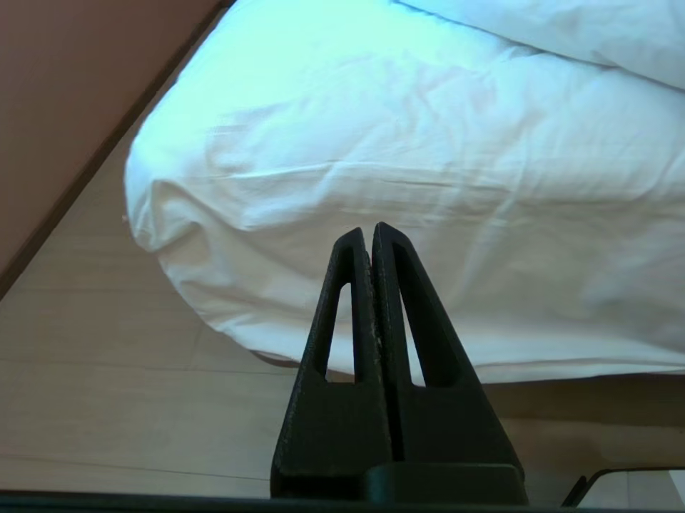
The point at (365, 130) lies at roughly 42.6 cm from the camera.
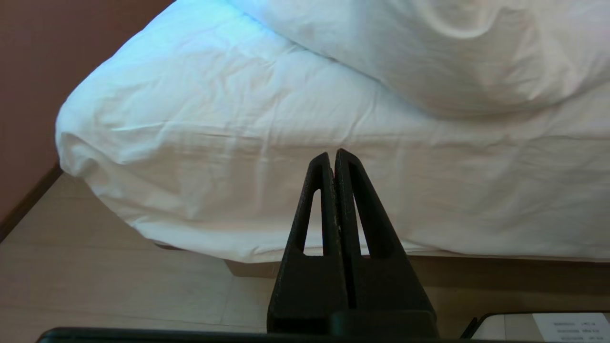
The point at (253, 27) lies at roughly 56.3 cm from the camera.
